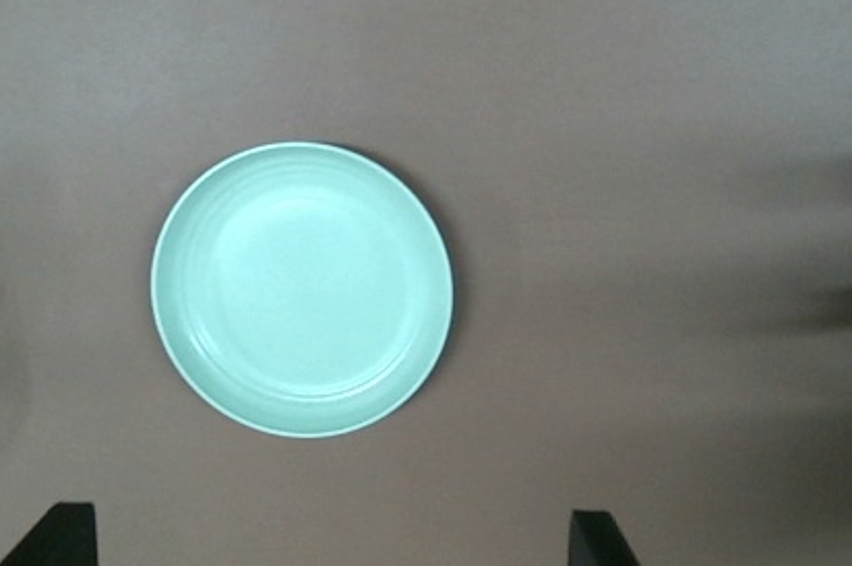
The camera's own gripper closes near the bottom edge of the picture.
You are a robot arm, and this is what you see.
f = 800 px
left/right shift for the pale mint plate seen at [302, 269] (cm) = 4.6 to the left
